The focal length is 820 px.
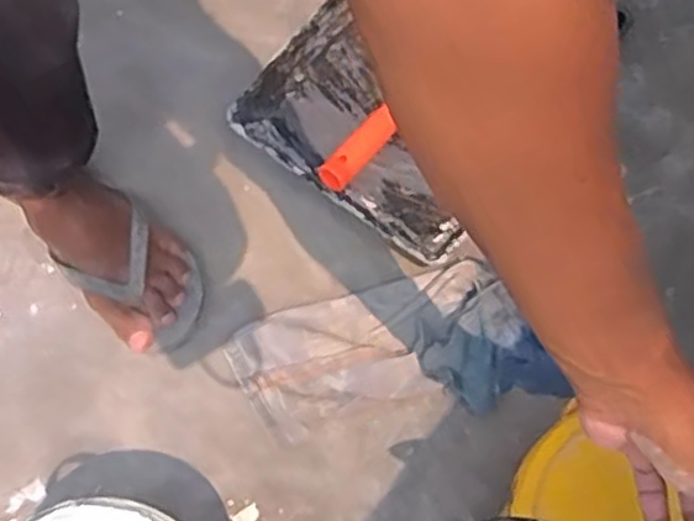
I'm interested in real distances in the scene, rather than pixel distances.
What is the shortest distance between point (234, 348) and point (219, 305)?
64 millimetres

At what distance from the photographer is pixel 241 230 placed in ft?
2.708

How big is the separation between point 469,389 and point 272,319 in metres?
0.194

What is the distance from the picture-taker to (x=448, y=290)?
767 millimetres

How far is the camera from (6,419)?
742mm

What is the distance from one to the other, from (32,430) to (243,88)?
0.416 metres

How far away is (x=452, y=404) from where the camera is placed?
2.474ft

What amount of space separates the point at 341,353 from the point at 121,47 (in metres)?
0.459

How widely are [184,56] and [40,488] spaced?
0.484 m

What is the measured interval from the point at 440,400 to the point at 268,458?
166 millimetres

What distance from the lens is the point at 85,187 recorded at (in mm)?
779

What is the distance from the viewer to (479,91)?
0.275 m

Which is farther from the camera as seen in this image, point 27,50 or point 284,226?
point 284,226

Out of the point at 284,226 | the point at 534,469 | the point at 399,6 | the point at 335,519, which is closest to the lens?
the point at 399,6

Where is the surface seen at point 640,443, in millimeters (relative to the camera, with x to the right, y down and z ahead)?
(137, 86, 379)

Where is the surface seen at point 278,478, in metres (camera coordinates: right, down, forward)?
(-0.061, 0.194, 0.721)

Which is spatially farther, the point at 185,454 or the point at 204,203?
the point at 204,203

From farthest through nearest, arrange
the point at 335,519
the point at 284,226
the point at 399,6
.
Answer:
the point at 284,226 > the point at 335,519 > the point at 399,6

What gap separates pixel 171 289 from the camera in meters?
0.774

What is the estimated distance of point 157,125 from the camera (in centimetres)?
88.4

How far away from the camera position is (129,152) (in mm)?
876

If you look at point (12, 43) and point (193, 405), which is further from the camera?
point (193, 405)

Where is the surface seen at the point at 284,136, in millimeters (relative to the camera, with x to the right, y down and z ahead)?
(-65, -128, 850)
